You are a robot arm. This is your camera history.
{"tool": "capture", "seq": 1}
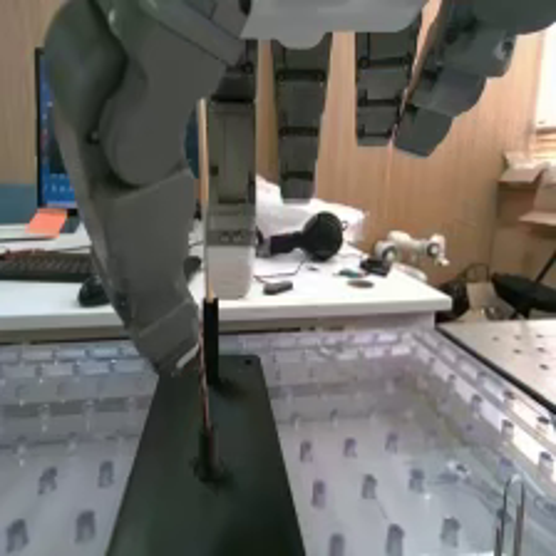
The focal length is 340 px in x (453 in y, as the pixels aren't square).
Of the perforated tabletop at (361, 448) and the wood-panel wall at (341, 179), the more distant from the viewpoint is the wood-panel wall.
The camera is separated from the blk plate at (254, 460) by 6.2 inches.
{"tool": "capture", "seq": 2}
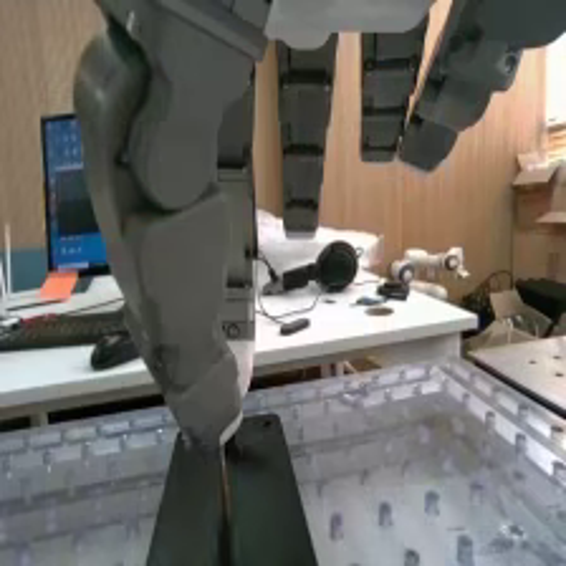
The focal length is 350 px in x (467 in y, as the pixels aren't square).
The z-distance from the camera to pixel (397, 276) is 94.4 inches.
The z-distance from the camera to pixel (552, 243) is 101.1 inches.
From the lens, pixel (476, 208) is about 109.5 inches away.
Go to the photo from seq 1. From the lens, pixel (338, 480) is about 6.4 inches away.
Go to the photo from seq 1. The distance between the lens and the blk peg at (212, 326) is 8.4 inches.
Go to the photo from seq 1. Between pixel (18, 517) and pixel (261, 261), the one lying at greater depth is pixel (261, 261).
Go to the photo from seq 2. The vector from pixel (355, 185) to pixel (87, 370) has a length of 87.7 inches.
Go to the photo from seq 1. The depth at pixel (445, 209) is 109.9 inches.
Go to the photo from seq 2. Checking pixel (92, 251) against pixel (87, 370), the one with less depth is pixel (87, 370).
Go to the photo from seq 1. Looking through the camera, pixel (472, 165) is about 109.2 inches away.
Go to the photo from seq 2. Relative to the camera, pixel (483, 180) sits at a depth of 108.8 inches.
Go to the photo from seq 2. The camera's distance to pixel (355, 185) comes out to 99.9 inches.
